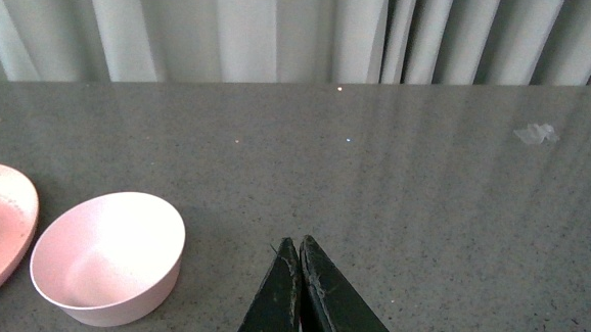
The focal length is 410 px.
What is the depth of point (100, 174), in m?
0.473
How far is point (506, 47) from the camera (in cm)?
62.0
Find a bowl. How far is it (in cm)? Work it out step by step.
Position in the image: (106, 259)
Endpoints: (70, 314), (152, 195)
Size in the image = sqrt((152 - 70)^2 + (314 - 195)^2) = 145 px
Real size ≈ 12.0 cm
Depth = focal length * real size / size in the image = 410 * 12.0 / 145 = 33.9 cm
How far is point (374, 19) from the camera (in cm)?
57.4
